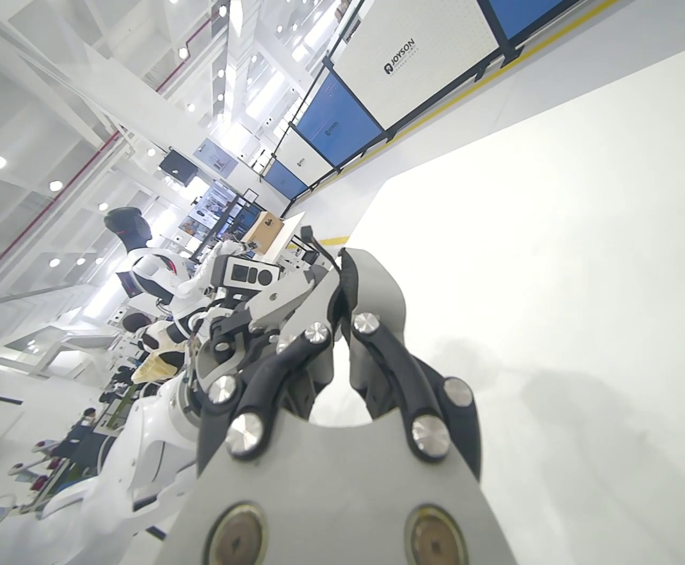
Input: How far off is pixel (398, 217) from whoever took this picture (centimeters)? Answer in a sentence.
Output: The camera is separated from pixel (398, 217) by 54.4 centimeters.
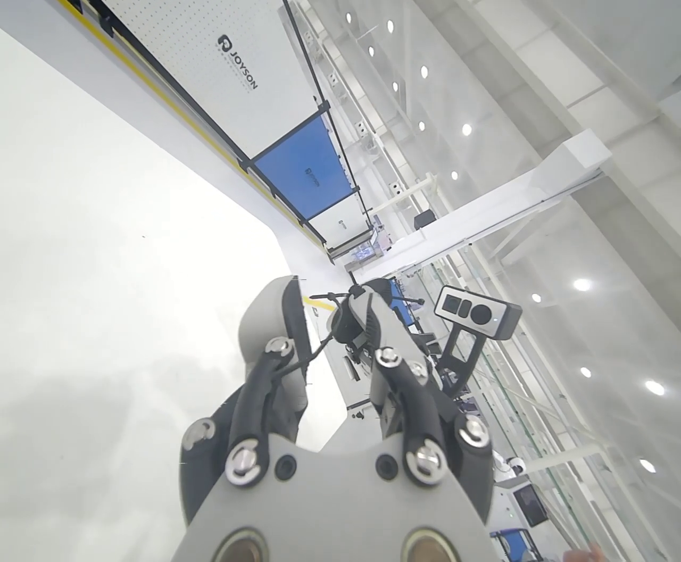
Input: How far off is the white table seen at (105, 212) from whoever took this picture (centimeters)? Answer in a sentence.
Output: The camera is separated from the white table seen at (105, 212) by 25.7 centimeters.
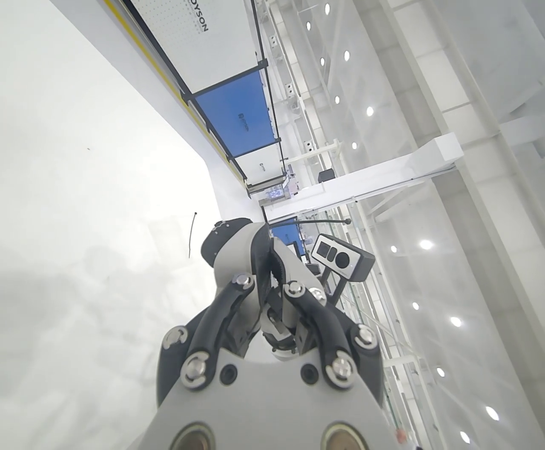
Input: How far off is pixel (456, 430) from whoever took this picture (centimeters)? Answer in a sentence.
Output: The camera is separated from pixel (456, 430) by 349.0 centimeters.
